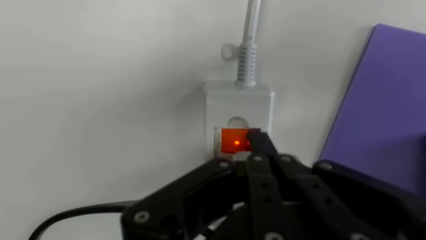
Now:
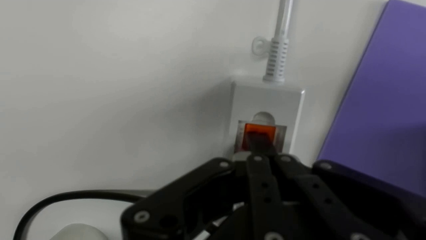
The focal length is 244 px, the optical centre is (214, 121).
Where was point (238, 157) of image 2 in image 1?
on the gripper
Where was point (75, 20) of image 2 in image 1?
[76, 56]
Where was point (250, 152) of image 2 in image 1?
on the gripper
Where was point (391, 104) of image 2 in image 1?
[380, 121]
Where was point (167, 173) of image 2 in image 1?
hidden
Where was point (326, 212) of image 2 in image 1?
on the gripper
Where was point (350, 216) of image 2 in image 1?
on the gripper
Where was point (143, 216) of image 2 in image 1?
on the gripper
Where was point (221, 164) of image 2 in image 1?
on the gripper
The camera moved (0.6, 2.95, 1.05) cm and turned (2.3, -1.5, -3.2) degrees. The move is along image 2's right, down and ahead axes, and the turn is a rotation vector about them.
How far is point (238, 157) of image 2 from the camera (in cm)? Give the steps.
Same point in image 1: it moves with the camera, so can't triangulate
Depth ≈ 14.7 cm
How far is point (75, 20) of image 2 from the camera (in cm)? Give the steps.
Same point in image 1: (76, 56)
Lens distortion: small
Corrected for the turn = (76, 56) rotated by (-2.3, 1.5, 3.2) degrees = (89, 60)
Shift in y = 60 - 20 = 40 px
Pixels from centre = 60 - 121 = -61 px
Depth = (focal length × move down - pixels from centre × move ahead) / shift = (244 × 2.95 - (-61) × 1.05) / 40 = (719.8 - (-64.05)) / 40 = 783.85 / 40 = 19.6 cm
